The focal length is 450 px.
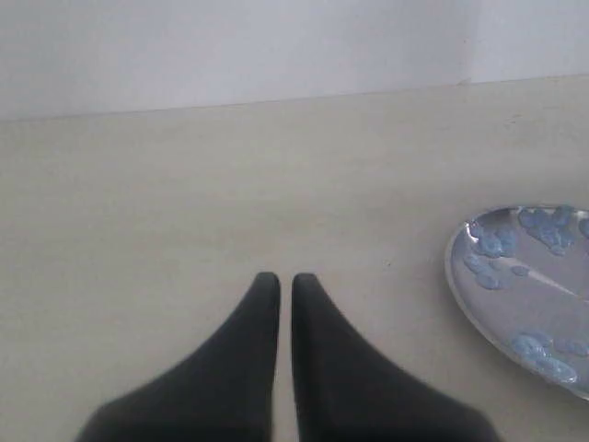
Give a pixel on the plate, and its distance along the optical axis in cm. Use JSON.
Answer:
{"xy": [534, 304], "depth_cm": 28.2}

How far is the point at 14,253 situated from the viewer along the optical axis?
35.6 centimetres

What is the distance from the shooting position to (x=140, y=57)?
53.5 centimetres

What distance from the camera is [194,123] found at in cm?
54.0

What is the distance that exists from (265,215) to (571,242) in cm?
23.1

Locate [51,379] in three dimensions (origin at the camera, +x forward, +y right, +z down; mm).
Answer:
(263, -139, 103)

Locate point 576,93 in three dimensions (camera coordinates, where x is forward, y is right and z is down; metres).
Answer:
(0.570, 0.353, -0.133)

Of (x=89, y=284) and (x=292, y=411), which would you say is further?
(x=89, y=284)

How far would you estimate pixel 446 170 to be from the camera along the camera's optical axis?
1.420ft

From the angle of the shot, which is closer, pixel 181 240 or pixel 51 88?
pixel 181 240

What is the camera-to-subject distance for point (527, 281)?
0.298 meters

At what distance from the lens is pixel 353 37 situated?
549mm

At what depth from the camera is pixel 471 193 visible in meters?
0.400

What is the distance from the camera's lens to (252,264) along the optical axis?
0.336 meters

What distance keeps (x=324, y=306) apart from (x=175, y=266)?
10.28 inches

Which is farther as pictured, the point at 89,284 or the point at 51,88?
the point at 51,88

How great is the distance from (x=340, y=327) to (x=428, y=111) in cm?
49.8

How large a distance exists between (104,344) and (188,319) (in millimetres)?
51
